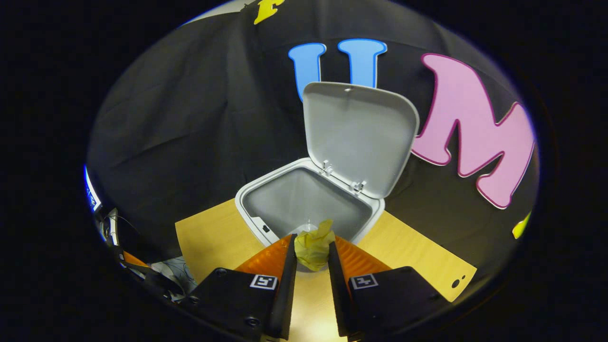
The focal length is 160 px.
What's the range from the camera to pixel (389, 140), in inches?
around 6.6 inches
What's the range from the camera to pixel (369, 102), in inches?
around 6.1 inches
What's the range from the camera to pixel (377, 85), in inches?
around 9.0 inches
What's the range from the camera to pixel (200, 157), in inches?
around 23.2 inches
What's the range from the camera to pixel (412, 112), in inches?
around 4.8 inches
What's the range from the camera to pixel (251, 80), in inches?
around 19.9 inches
